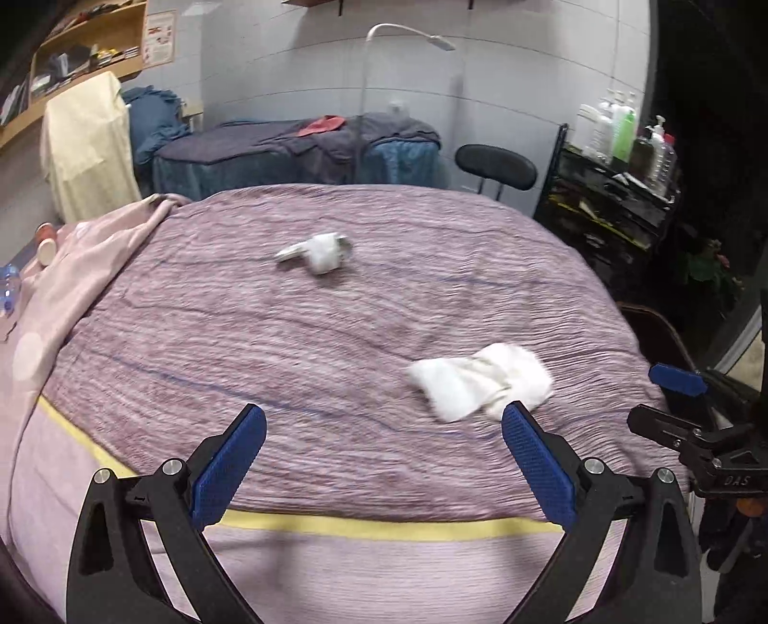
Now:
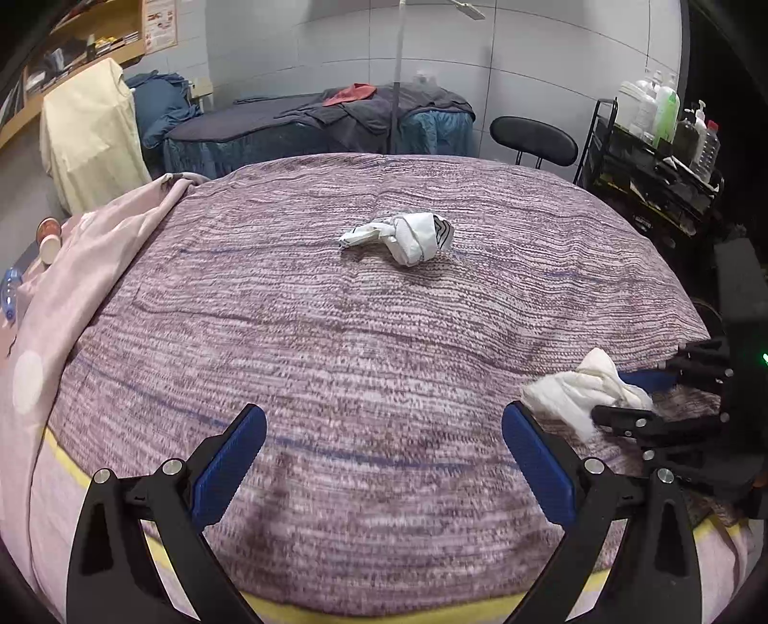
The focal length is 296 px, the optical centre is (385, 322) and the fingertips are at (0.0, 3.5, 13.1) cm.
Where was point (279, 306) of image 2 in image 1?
[227, 303]
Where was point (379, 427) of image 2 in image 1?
[274, 379]
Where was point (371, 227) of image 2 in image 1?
[299, 245]
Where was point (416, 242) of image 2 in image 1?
[322, 256]
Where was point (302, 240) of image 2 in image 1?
[252, 256]
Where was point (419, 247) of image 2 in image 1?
[324, 259]
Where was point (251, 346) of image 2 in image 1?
[203, 329]
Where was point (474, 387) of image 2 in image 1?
[356, 361]
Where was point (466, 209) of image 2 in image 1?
[384, 229]
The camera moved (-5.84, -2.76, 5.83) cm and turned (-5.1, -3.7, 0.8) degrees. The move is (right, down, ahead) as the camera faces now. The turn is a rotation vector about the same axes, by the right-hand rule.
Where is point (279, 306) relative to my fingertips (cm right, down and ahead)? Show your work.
Match in image 1: (227, 303)
Lens distortion: too large to triangulate
Depth ≈ 19.4 cm
Right of the camera ≈ -7.3 cm
Down from the camera ≈ -1.1 cm
Offset = (right, down, depth) − fingertips = (-7.3, -1.1, 19.4) − (0.0, 3.5, 13.1) = (-7.3, -4.6, 6.3) cm
If I closed now, would that point be between the fingertips? no
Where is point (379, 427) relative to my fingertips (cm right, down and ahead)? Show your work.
Match in image 1: (274, 379)
Lens distortion: too large to triangulate
Depth ≈ 13.6 cm
Right of the camera ≈ -0.3 cm
Down from the camera ≈ 5.1 cm
Offset = (right, down, depth) − fingertips = (-0.3, 5.1, 13.6) − (0.0, 3.5, 13.1) = (-0.3, 1.6, 0.5) cm
If I closed now, would that point be between the fingertips? maybe
